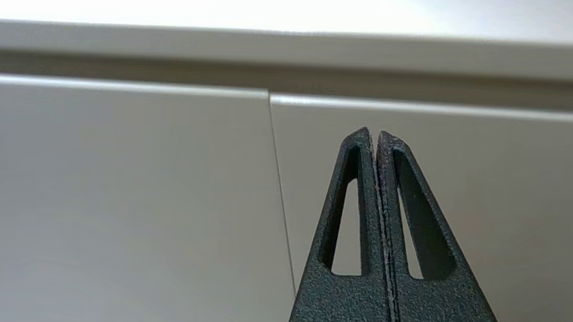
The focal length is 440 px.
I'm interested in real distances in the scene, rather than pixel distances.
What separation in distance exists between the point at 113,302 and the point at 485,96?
483 millimetres

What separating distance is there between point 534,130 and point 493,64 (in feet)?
0.185

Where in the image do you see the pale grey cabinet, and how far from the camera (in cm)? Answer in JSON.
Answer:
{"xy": [109, 193], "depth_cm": 41.4}

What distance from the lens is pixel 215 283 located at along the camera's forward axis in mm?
474

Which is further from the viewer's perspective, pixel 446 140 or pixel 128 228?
pixel 128 228

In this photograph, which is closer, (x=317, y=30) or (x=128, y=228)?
(x=317, y=30)

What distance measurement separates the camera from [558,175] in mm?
290

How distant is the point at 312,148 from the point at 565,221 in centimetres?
20.4

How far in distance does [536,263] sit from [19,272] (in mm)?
560

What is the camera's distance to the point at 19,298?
591mm

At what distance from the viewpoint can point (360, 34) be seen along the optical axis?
0.884 ft

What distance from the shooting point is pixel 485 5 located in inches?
10.81

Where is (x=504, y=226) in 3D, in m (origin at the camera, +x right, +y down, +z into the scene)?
(0.175, 0.052, 0.332)

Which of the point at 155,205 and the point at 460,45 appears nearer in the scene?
the point at 460,45

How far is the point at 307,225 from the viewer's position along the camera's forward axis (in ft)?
1.257

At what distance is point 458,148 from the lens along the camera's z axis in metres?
0.296

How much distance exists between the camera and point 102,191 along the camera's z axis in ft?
1.361

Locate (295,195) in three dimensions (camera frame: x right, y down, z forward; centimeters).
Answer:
(0.9, 2.8, 36.2)
